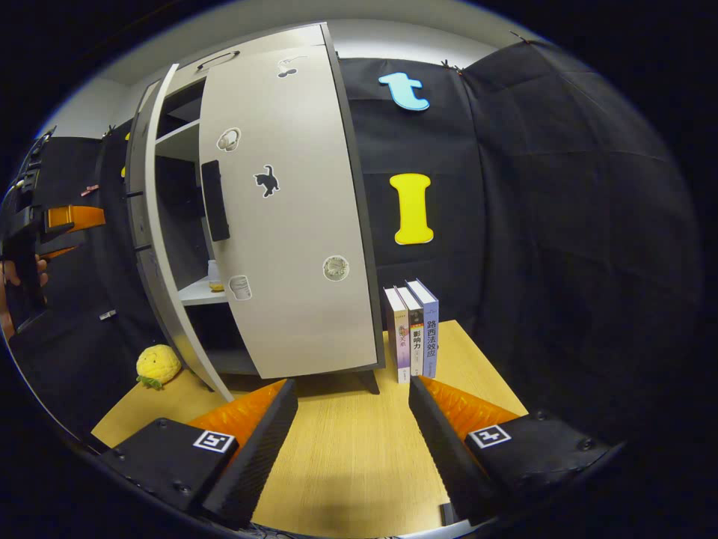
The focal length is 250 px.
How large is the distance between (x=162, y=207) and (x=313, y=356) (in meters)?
0.581

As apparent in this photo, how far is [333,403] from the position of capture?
0.484 m

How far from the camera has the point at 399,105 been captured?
734mm

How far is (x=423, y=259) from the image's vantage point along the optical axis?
89.9 cm

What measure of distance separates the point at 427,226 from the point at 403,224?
0.328 feet

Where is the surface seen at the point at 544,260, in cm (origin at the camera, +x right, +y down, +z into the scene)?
(64.0, -3.9, 63.2)

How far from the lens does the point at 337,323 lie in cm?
41.5

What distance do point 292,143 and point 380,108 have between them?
0.675 m

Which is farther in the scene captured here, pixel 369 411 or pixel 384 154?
pixel 384 154

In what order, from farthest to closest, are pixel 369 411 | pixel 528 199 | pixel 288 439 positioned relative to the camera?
pixel 528 199 > pixel 369 411 > pixel 288 439

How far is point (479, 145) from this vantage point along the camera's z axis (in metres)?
0.798

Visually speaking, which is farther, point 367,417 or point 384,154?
point 384,154

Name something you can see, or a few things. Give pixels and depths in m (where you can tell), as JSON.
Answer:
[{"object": "shoe cabinet", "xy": [182, 224], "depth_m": 0.544}, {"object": "wooden table", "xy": [346, 464]}, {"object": "pale shoe", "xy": [213, 275], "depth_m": 0.433}, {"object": "yellow plush toy", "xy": [158, 365], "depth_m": 0.506}]

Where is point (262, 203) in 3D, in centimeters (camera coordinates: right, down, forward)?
(-14.9, -11.7, 33.7)

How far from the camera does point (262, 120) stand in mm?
297

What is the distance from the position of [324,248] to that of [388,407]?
0.420 meters

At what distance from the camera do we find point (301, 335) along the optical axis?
411 millimetres

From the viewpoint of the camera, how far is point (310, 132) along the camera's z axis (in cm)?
31.9
